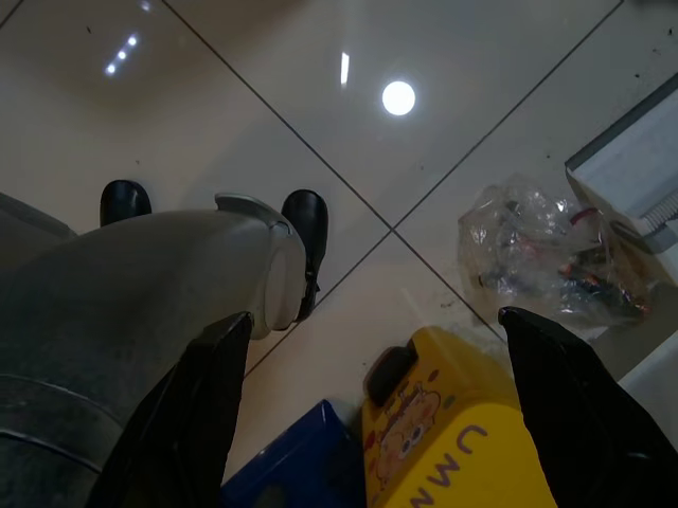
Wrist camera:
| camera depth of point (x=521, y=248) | 23.8 in |
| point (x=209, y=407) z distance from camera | 3.2 in |
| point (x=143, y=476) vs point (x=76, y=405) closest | point (x=143, y=476) |
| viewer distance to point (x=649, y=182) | 22.6 in |
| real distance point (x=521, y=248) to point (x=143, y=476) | 24.1 in |
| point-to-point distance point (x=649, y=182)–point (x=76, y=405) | 26.8 in |
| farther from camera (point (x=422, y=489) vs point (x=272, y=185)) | point (x=272, y=185) |
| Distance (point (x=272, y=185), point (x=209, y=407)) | 21.8 in |
